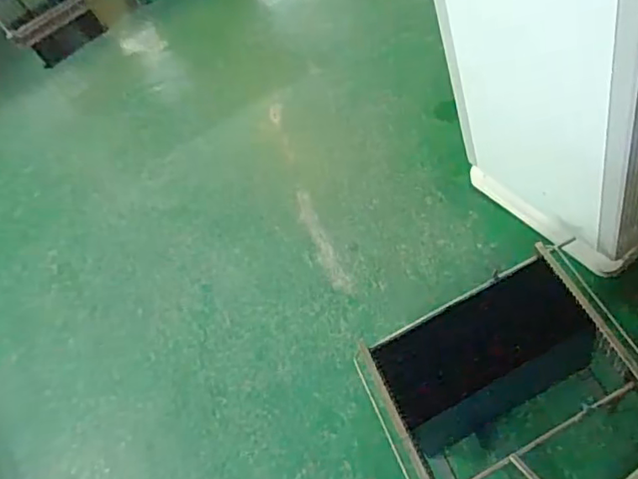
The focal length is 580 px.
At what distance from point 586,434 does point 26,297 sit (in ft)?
6.359

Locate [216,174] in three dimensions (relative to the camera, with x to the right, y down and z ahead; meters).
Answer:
(-0.390, -0.263, 2.400)

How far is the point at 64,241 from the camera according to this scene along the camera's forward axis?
7.872ft

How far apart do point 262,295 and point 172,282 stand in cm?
34.7

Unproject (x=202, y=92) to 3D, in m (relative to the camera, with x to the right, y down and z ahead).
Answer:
(-0.521, -0.689, 2.786)

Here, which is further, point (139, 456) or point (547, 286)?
point (139, 456)

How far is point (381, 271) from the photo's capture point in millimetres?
1842

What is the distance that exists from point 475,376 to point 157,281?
3.819 feet

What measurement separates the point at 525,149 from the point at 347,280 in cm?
69.9

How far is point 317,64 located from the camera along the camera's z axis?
8.744 feet

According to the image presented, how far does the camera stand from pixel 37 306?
2.252m

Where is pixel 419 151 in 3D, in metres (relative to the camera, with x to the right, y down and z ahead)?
(0.391, -0.340, 2.165)

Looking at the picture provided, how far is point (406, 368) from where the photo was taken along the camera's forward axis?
1.545 metres

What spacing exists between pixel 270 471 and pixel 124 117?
1832 millimetres

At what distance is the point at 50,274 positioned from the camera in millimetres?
2326

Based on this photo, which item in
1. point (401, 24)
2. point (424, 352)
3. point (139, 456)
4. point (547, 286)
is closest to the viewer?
point (547, 286)

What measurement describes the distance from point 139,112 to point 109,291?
3.293 ft

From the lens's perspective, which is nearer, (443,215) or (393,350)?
(393,350)

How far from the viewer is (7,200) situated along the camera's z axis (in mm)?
2667

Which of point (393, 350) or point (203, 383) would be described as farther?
point (203, 383)

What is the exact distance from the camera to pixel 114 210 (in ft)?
7.896

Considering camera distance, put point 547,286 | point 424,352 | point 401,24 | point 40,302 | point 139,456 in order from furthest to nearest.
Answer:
point 401,24 > point 40,302 > point 139,456 > point 424,352 > point 547,286

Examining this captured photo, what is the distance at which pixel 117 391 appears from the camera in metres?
1.880
